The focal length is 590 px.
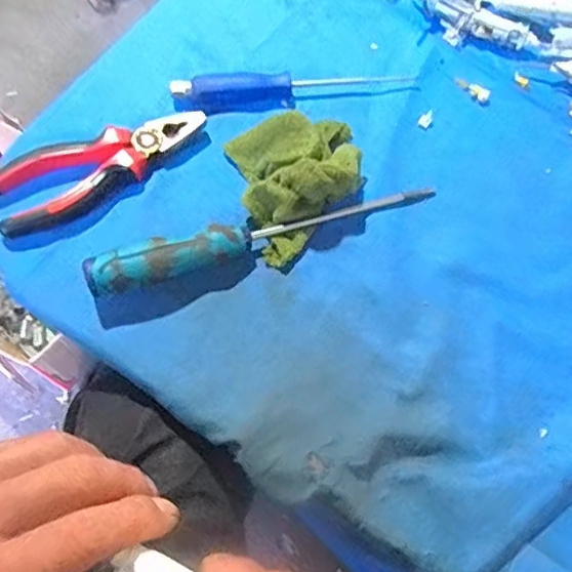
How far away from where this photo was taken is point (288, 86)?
0.459 meters

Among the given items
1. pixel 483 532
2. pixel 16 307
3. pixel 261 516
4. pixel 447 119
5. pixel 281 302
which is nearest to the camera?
pixel 483 532

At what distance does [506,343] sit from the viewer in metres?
0.401

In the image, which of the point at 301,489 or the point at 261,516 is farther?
the point at 261,516

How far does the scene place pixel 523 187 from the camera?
0.446m

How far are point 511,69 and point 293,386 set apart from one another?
0.322 metres

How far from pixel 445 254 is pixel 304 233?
101 millimetres

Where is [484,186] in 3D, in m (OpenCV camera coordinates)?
(0.149, -0.075, 0.445)

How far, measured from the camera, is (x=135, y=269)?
0.372 metres

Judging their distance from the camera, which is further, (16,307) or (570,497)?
(16,307)

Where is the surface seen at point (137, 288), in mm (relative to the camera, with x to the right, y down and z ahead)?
(-97, 2, 388)

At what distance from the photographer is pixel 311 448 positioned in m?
0.363

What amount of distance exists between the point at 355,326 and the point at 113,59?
28.2 centimetres

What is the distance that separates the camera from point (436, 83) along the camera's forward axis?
481mm

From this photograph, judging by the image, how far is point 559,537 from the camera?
35.4cm

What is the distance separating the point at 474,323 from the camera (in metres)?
0.404

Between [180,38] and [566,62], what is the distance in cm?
31.3

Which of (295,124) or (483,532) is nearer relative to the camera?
(483,532)

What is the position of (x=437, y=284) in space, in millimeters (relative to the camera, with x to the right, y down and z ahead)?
(105, -1, 412)

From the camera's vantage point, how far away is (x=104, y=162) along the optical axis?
0.415m

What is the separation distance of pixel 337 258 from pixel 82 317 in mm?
175

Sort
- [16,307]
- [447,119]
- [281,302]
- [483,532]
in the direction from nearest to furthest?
[483,532] → [281,302] → [447,119] → [16,307]

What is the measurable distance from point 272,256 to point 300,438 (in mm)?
123
